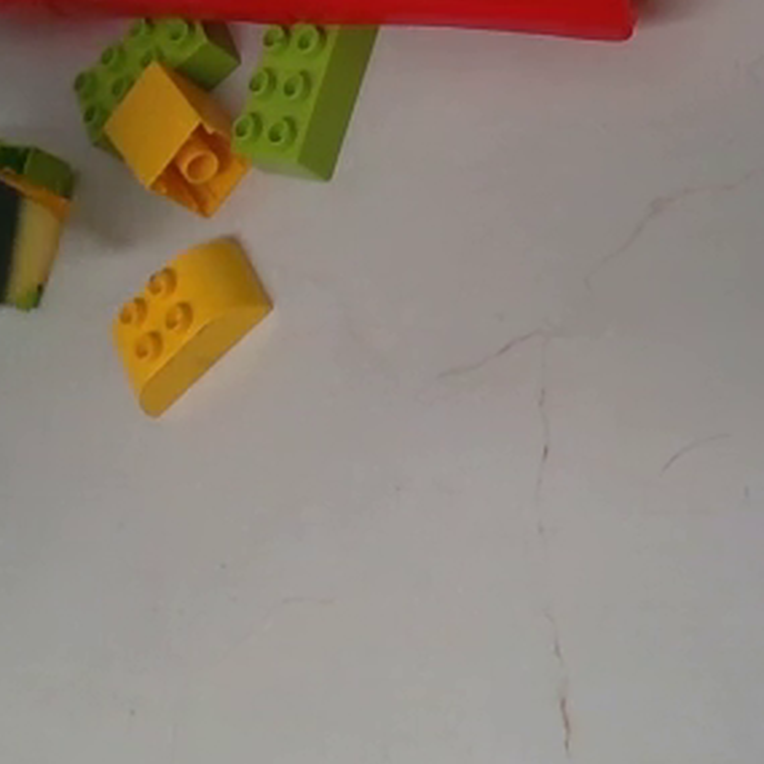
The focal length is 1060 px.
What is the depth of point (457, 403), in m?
0.323
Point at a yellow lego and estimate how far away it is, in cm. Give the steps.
Location: (205, 301)
Edges: (127, 372), (249, 258)
Size in the image = sqrt((249 - 127)^2 + (372 - 258)^2) = 167 px
Real size: about 5.9 cm
Distance from the camera = focal length * real size / size in the image = 1060 * 5.9 / 167 = 37.4 cm
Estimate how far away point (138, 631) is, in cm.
38.0
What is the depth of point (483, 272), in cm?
32.5
